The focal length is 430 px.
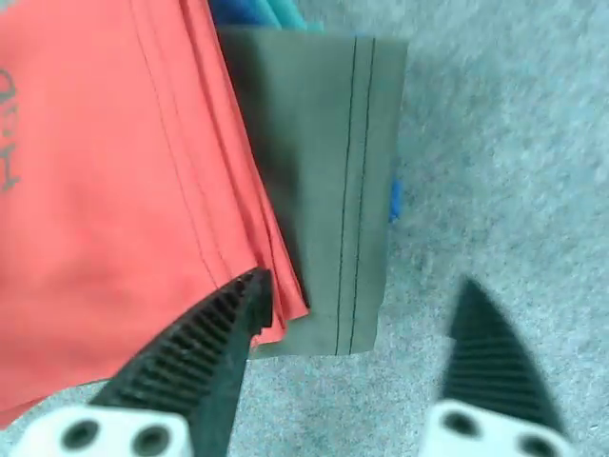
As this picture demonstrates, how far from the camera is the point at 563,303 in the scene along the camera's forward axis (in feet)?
0.795

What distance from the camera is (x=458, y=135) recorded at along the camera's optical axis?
22.3cm

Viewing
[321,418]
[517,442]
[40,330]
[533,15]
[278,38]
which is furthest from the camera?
[321,418]

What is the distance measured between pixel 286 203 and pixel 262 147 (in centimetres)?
2.3

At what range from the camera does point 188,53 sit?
0.136m

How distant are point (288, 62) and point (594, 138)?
0.552ft

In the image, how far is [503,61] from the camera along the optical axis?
0.214m

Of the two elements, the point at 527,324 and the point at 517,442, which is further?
the point at 527,324

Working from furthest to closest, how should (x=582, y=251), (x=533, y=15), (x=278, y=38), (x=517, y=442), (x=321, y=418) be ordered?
(x=321, y=418) → (x=582, y=251) → (x=533, y=15) → (x=278, y=38) → (x=517, y=442)

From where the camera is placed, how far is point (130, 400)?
0.265 ft

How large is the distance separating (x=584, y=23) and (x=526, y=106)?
0.151ft

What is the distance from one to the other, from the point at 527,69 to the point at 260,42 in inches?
5.51

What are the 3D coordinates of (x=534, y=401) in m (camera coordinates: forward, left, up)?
(0.079, -0.043, -0.032)

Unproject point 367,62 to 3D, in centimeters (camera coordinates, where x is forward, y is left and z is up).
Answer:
(15.3, -2.4, 5.7)

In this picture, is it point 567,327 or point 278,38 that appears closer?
point 278,38

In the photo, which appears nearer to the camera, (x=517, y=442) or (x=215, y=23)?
(x=517, y=442)

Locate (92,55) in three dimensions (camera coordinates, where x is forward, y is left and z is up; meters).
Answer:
(0.153, 0.073, 0.059)

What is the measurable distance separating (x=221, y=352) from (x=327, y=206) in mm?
81

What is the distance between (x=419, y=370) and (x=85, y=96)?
22.1 centimetres

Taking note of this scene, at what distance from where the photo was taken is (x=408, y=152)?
22.6cm

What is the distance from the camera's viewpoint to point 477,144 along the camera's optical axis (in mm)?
224

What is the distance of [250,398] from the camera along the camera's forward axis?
0.263 meters

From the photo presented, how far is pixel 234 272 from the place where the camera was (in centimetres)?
15.8
